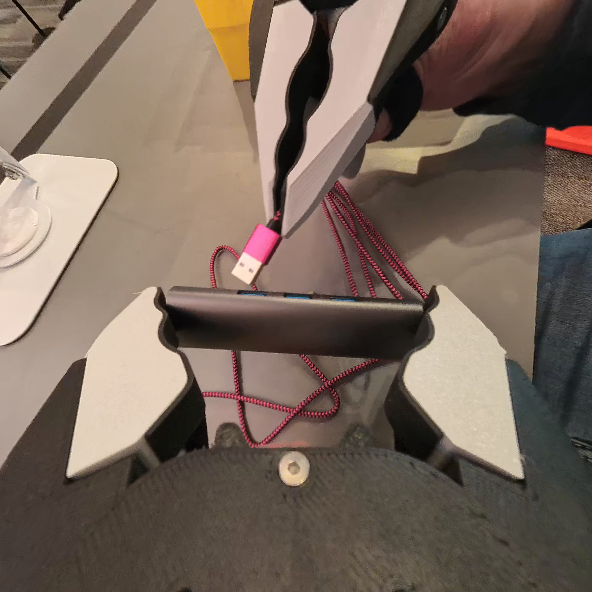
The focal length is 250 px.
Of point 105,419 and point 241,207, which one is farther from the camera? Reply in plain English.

Point 241,207 is more distant.

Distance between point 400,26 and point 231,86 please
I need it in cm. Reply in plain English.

approx 29.9cm

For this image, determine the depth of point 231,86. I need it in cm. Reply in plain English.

Maybe 31.2cm.

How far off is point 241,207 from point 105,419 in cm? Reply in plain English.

Close to 21.9cm.

